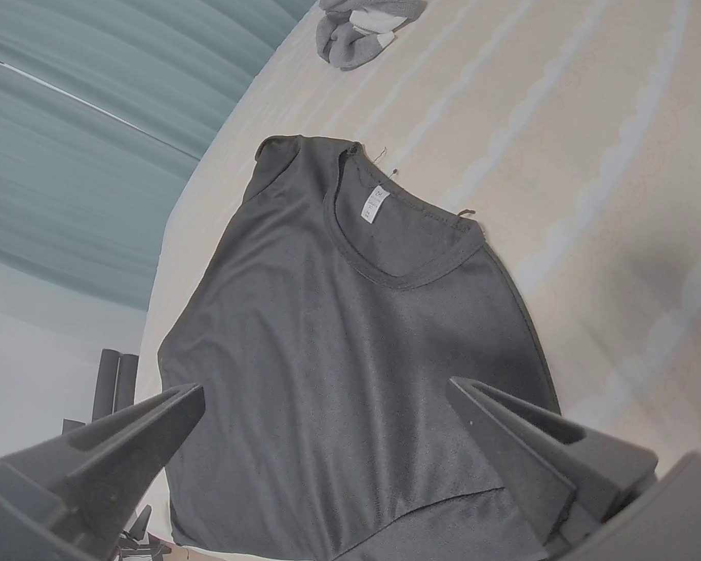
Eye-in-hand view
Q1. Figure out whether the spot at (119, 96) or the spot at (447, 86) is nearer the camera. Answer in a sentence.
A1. The closer one is the spot at (447, 86).

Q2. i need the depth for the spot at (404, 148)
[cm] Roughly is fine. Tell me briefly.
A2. 23 cm.

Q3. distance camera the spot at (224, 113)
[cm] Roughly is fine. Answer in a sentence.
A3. I'd say 121 cm.

